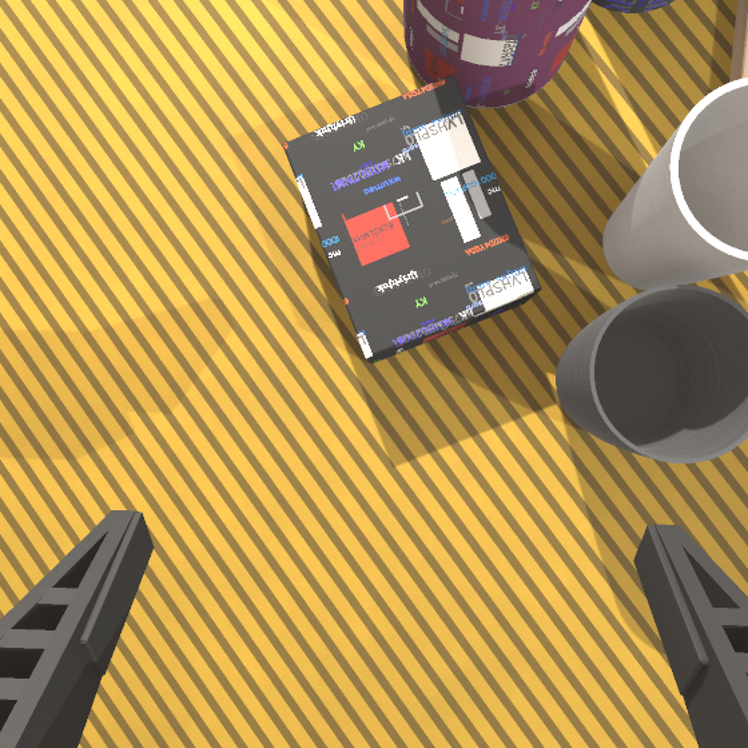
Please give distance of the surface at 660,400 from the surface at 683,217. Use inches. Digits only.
4

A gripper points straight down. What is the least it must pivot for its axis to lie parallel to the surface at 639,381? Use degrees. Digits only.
90

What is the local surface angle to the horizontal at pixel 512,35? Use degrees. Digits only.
90

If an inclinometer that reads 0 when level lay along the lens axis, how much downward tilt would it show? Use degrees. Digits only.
86

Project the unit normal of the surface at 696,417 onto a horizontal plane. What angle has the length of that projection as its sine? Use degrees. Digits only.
86

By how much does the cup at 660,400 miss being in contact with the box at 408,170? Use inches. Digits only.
1

